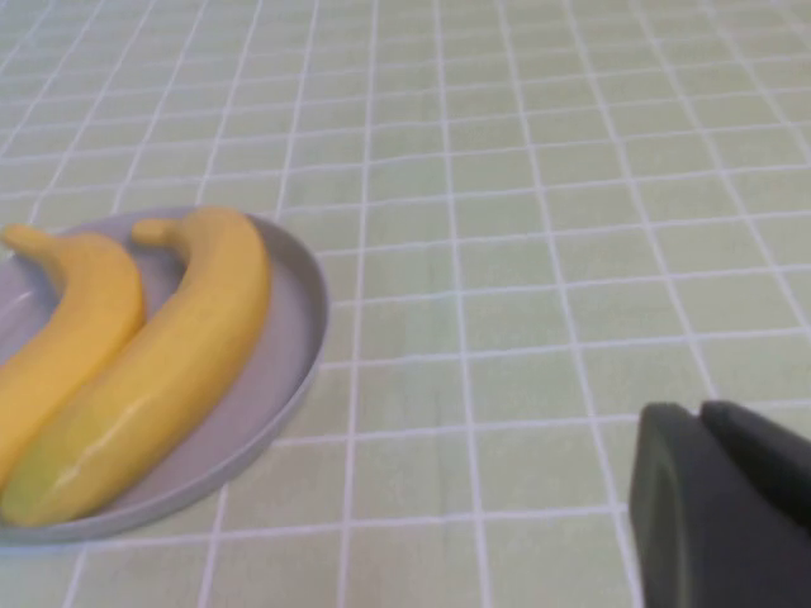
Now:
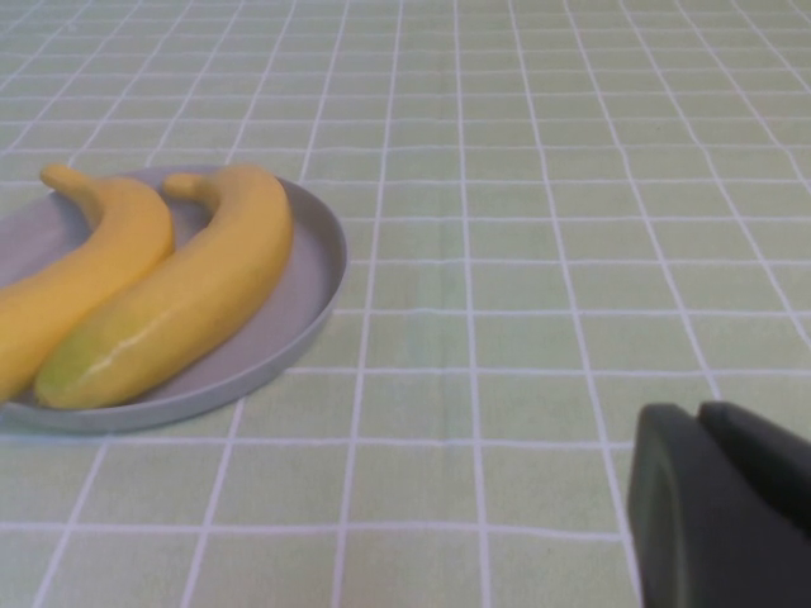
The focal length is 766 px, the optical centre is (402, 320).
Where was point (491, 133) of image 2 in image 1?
[476, 134]
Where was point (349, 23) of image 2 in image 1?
[320, 11]
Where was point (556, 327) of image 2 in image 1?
[557, 367]
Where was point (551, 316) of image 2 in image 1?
[551, 353]
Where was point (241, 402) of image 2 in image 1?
[225, 488]
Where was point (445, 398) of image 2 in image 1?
[442, 463]
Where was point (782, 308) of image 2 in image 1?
[800, 325]
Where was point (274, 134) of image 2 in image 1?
[247, 155]
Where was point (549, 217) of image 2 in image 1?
[543, 232]
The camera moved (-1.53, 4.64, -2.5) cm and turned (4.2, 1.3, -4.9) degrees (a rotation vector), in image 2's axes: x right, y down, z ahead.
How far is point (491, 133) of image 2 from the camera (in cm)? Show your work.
In image 1: (476, 134)
Lens distortion: small
With the camera's turn undone = (476, 134) rotated by (-4.2, -1.3, 4.9) degrees = (471, 199)
Parallax in y = 199 - 133 = 66 px
Pixels from centre = 199 - 320 = -121 px
Depth = (focal length * move down - pixels from centre * move ahead) / parallax = (766 * 4.64 - (-121) * (-2.5)) / 66 = (3554.24 - 302.5) / 66 = 3251.74 / 66 = 49.3 cm
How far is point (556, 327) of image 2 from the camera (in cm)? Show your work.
In image 1: (557, 367)
Lens distortion: small
With the camera's turn undone = (557, 367) rotated by (-4.2, -1.3, 4.9) degrees = (533, 436)
Parallax in y = 436 - 327 = 109 px
Pixels from centre = 436 - 320 = 116 px
Depth = (focal length * move down - pixels from centre * move ahead) / parallax = (766 * 4.64 - 116 * (-2.5)) / 109 = (3554.24 - (-290)) / 109 = 3844.24 / 109 = 35.3 cm
